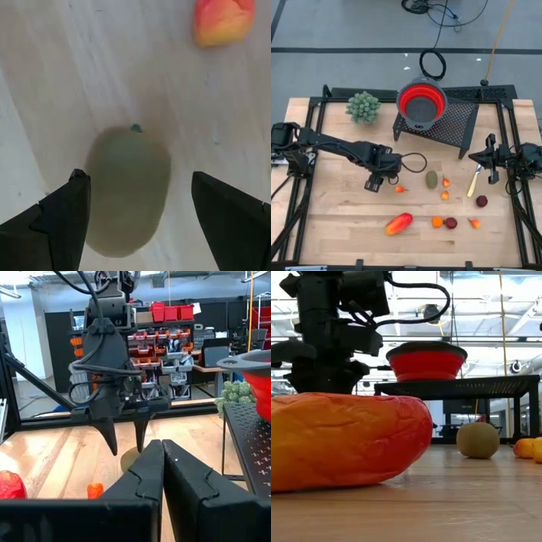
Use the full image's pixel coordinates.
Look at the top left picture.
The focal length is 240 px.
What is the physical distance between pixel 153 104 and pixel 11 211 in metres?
0.121

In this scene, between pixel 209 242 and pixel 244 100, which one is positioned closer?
pixel 209 242

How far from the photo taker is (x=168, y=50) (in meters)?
0.136

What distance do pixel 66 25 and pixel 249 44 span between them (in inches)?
3.99

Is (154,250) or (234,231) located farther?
(154,250)

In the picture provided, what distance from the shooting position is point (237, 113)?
5.53 inches

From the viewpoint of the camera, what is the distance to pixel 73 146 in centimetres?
15.0

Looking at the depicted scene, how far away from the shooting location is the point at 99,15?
0.135 m

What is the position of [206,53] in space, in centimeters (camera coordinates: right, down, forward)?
(3.8, -4.4, 13.6)

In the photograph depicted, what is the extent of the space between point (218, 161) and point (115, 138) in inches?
2.43

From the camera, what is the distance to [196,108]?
141 millimetres

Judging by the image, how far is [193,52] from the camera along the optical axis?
0.136 meters

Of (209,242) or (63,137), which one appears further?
(63,137)

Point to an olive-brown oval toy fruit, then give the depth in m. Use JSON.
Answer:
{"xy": [127, 187], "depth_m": 0.132}

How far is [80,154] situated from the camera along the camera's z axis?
151 mm

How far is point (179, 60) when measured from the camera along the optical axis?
0.137 m

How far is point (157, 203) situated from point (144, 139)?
0.122 ft

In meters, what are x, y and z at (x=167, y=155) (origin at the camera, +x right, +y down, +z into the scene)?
(0.019, 0.012, 0.147)
